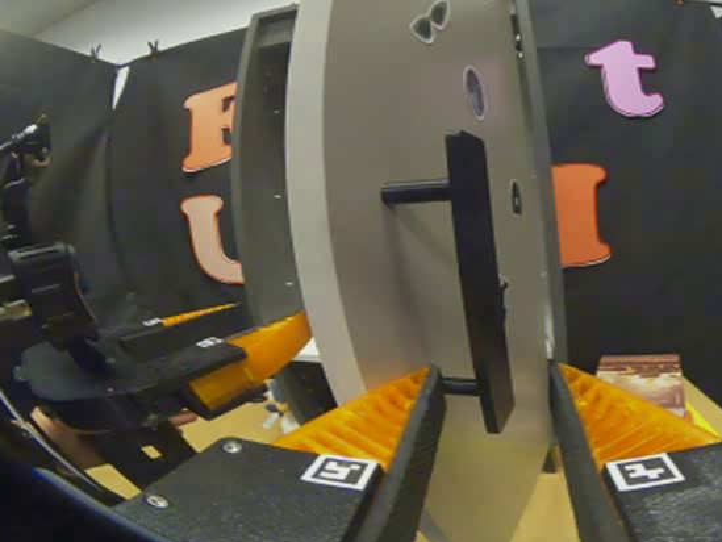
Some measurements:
Need depth of the surface at (339,297) from the camera.

4.6 inches.

Need depth of the surface at (312,312) from the camera.

4.8 inches.

Need depth of the surface at (610,17) from the camera.

26.0 inches.

Need depth of the surface at (655,41) from the camera.

25.1 inches.

Need depth of the surface at (167,96) from the camera.

30.8 inches.

Need depth of the surface at (332,340) from the camera.

4.8 inches.

